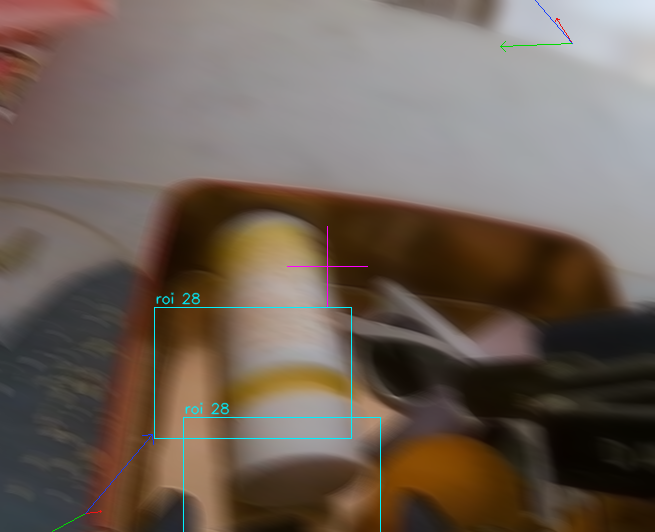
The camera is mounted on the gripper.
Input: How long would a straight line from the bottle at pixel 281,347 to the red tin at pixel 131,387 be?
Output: 2.0 inches
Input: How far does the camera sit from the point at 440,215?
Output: 9.7 inches
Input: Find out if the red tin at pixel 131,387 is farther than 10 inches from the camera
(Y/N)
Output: N
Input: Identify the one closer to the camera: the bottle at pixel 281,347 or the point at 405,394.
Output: The bottle at pixel 281,347
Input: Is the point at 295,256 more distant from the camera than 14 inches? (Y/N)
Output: N
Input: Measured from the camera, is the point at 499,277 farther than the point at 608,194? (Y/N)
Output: N
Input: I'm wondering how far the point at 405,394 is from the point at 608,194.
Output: 10.0 inches
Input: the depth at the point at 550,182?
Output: 15.4 inches
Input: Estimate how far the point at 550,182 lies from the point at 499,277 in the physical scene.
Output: 6.0 inches
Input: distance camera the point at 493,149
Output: 15.8 inches
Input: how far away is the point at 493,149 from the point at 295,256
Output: 9.0 inches
